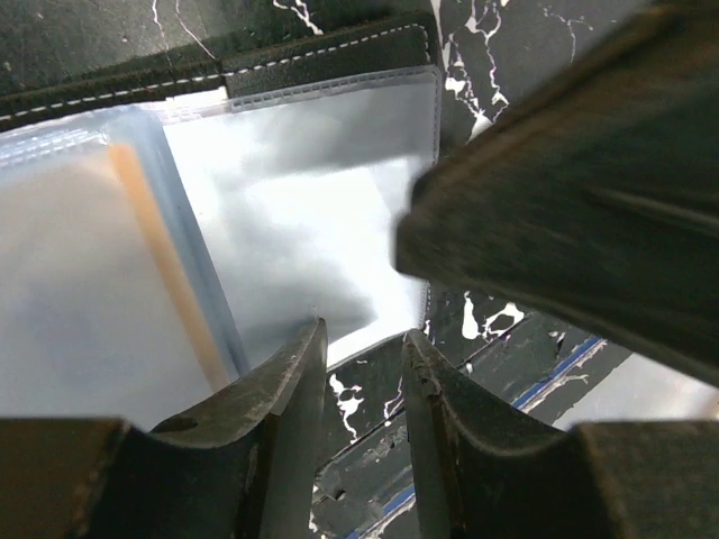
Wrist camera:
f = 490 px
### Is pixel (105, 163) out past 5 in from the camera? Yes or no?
no

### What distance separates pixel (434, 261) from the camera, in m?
That's 0.084 m.

